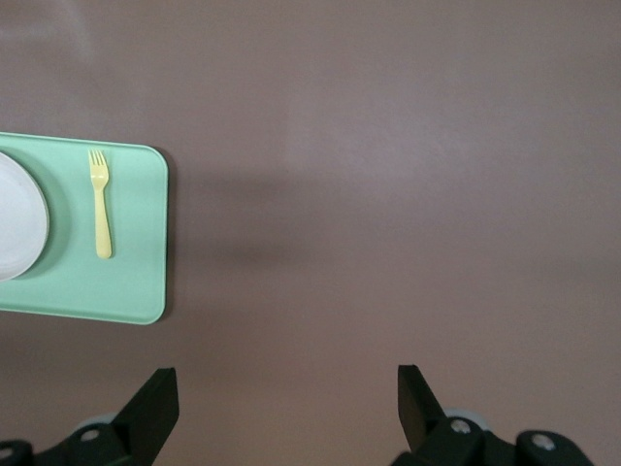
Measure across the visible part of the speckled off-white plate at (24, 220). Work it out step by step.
Real size ≈ 15.1 cm
Edges: (24, 170), (24, 272)
Size in pixels = 272 − 170 = 102 px
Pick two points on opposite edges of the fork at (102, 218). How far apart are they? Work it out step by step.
Real size ≈ 15.8 cm
Edges: (97, 149), (106, 258)
Size in pixels = √((106 − 97)² + (258 − 149)²) = 109 px
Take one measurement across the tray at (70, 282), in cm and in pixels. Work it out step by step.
Real size ≈ 26.7 cm
Edges: (80, 316), (84, 140)
Size in pixels = √((84 − 80)² + (316 − 140)²) = 176 px
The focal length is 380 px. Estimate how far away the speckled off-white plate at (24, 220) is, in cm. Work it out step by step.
Distance = focal length × real size ÷ size in pixels = 380 × 15.1 ÷ 102 = 56.3 cm
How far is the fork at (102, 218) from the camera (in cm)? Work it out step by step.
Distance = focal length × real size ÷ size in pixels = 380 × 15.8 ÷ 109 = 55.1 cm
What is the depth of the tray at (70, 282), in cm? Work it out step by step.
Distance = focal length × real size ÷ size in pixels = 380 × 26.7 ÷ 176 = 57.6 cm
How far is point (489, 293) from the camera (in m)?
0.547
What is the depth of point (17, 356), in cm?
59.5
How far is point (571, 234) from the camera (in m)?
0.526
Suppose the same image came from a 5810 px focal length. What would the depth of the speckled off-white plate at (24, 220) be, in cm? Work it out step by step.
Distance = focal length × real size ÷ size in pixels = 5810 × 15.1 ÷ 102 = 860.1 cm
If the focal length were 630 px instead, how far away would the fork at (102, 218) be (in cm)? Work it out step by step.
Distance = focal length × real size ÷ size in pixels = 630 × 15.8 ÷ 109 = 91.3 cm
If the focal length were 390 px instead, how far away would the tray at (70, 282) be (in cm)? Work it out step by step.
Distance = focal length × real size ÷ size in pixels = 390 × 26.7 ÷ 176 = 59.2 cm
